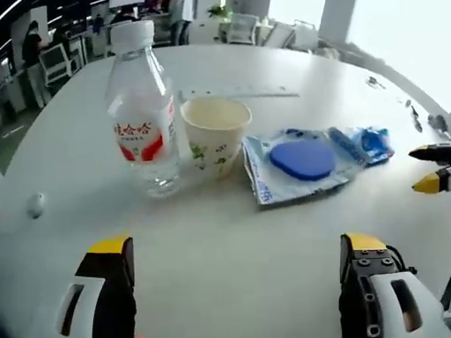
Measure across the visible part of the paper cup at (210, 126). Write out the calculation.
Real size ≈ 8.5 cm
Edge pixels: (196, 166), (221, 98)
Size in the image = √((221 − 196)² + (166 − 98)²) = 72 px
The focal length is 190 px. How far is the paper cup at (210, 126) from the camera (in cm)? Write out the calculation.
Distance from the camera = focal length × real size / size in the image = 190 × 8.5 / 72 = 22.4 cm
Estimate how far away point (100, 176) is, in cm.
21.0
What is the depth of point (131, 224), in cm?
17.3
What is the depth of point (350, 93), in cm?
54.7
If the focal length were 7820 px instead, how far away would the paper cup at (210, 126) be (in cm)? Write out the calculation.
Distance from the camera = focal length × real size / size in the image = 7820 × 8.5 / 72 = 923.2 cm
